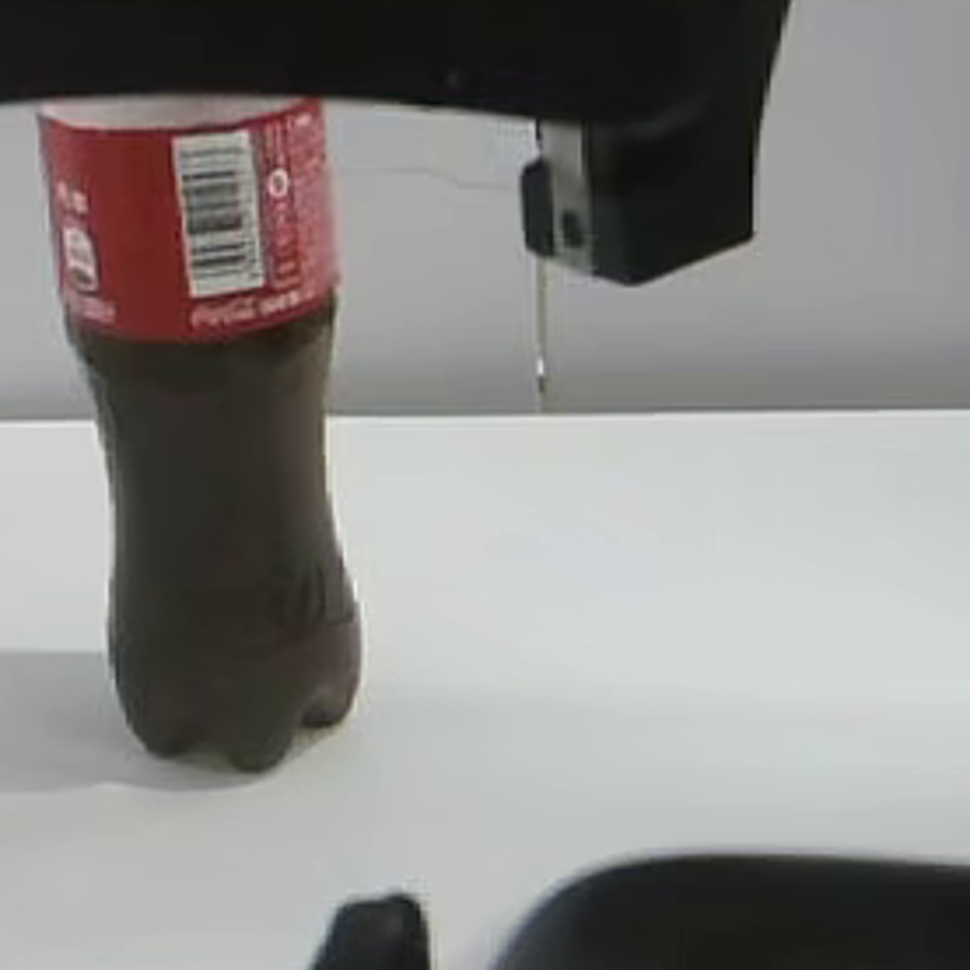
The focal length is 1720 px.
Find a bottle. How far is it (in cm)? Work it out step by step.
Pixel: (187, 201)
Edge pixels: (102, 443), (325, 423)
Span in pixels = √((325 - 102)² + (443 - 423)²) = 224 px
Physical span ≈ 5.0 cm
Distance = focal length · physical span / span in pixels = 1720 · 5.0 / 224 = 38.4 cm
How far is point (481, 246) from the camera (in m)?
0.611
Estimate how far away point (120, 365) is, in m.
0.369
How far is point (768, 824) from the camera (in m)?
0.390
